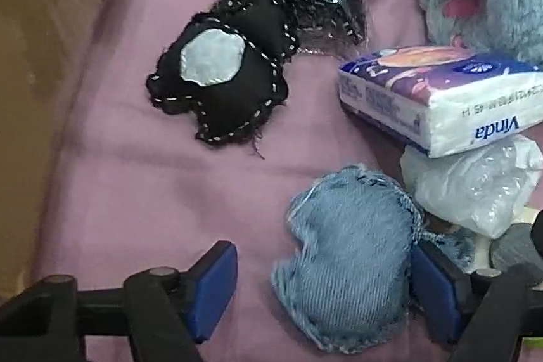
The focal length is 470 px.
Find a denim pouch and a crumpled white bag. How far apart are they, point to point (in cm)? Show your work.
Denim pouch: pixel (351, 267), depth: about 14.1 cm
Crumpled white bag: pixel (478, 185), depth: about 13.8 cm
Offset in the image plane: about 4.6 cm
Depth offset = 14.1 - 13.8 = 0.3 cm
Straight-line distance = sqrt(offset in the image plane^2 + depth offset^2) = sqrt(4.6^2 + 0.3^2) = 4.6 cm
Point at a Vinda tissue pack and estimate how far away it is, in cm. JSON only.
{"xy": [446, 103], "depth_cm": 12.7}
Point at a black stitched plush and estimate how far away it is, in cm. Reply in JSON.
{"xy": [221, 80], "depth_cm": 16.6}
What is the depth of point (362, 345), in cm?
13.9
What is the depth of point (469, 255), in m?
0.141
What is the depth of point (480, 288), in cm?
10.0
